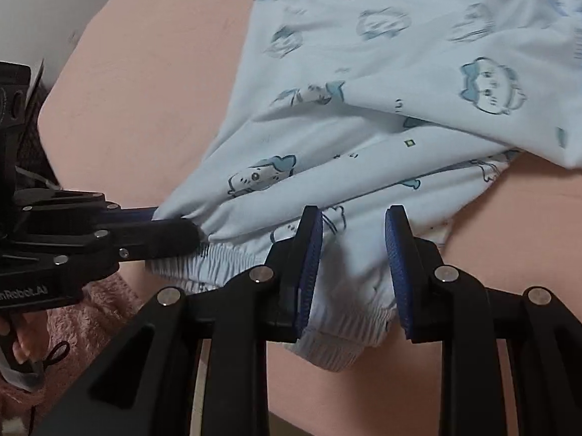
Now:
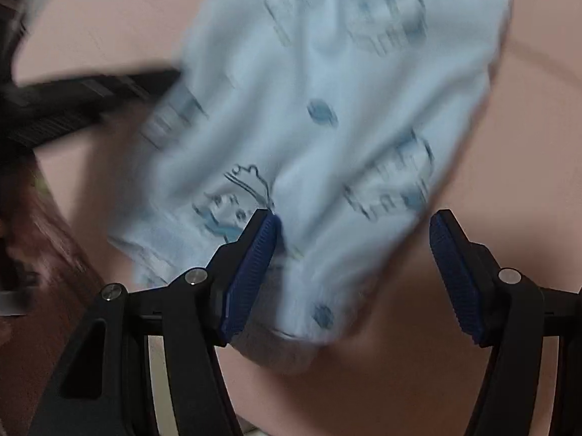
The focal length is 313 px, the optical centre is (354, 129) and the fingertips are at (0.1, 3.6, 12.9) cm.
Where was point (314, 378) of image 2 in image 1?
[370, 387]
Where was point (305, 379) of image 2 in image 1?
[363, 388]
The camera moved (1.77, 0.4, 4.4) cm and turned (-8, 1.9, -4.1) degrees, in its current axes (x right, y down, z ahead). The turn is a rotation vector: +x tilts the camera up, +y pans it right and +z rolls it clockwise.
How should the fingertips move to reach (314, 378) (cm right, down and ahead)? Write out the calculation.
In image 1: (370, 387)
Lens distortion: too large to triangulate
Depth ≈ 12.3 cm
Right of the camera ≈ -2.1 cm
Down from the camera ≈ 13.0 cm
Offset = (right, down, depth) - fingertips = (-2.1, 13.0, 12.3) - (0.1, 3.6, 12.9) = (-2.2, 9.4, -0.6) cm
Between the fingers? no
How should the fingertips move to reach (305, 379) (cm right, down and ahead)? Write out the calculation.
In image 1: (363, 388)
Lens distortion: too large to triangulate
Depth ≈ 12.4 cm
Right of the camera ≈ -2.5 cm
Down from the camera ≈ 13.2 cm
Offset = (right, down, depth) - fingertips = (-2.5, 13.2, 12.4) - (0.1, 3.6, 12.9) = (-2.6, 9.6, -0.5) cm
Between the fingers? no
